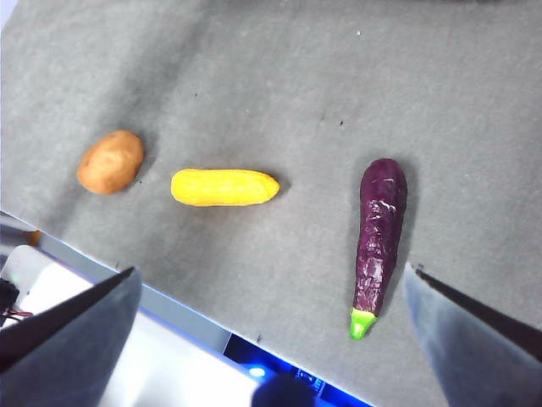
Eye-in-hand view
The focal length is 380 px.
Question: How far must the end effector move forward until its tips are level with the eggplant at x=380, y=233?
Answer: 19.1 centimetres

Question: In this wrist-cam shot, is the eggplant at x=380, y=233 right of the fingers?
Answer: Yes

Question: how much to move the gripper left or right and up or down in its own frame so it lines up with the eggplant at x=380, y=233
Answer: Right by 9.2 centimetres, then down by 7.6 centimetres

